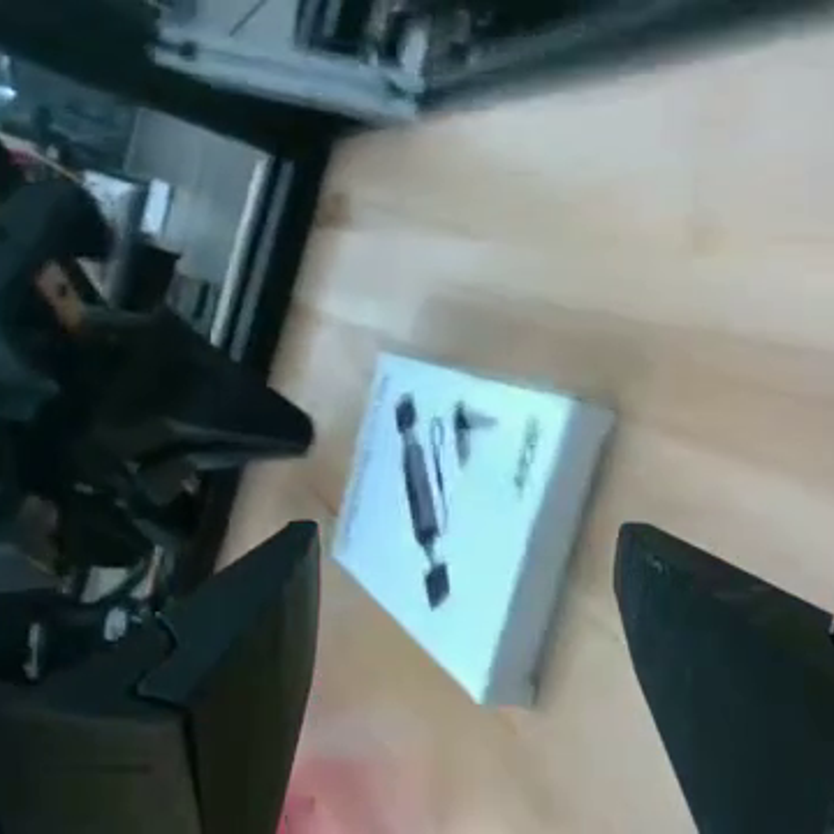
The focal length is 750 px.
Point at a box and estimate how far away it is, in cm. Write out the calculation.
Location: (466, 496)
Opposite edges: (420, 645), (498, 380)
Apparent span = sqrt((498 - 420)**2 + (645 - 380)**2) = 276 px
Physical span ~ 8.0 cm
Distance = focal length * physical span / apparent span = 750 * 8.0 / 276 = 21.7 cm
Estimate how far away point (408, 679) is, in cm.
24.7
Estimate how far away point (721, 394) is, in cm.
16.1
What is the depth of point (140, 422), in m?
0.28
